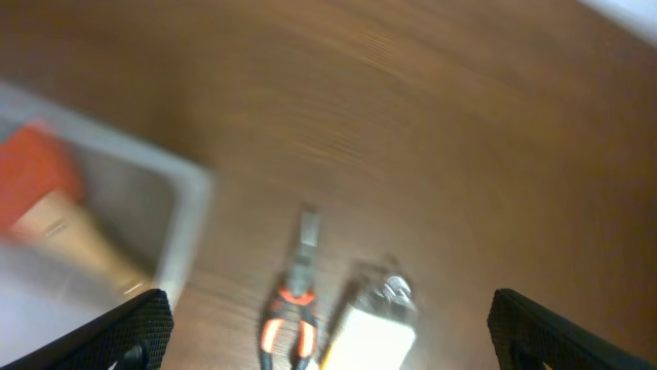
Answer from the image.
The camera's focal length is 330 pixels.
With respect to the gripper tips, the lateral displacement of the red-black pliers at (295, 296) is 31 mm left.
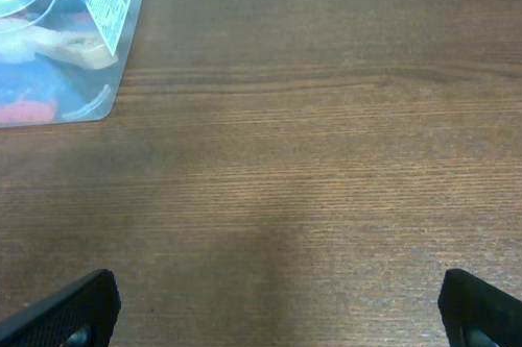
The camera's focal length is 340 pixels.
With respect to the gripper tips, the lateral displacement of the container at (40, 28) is 124 mm left.
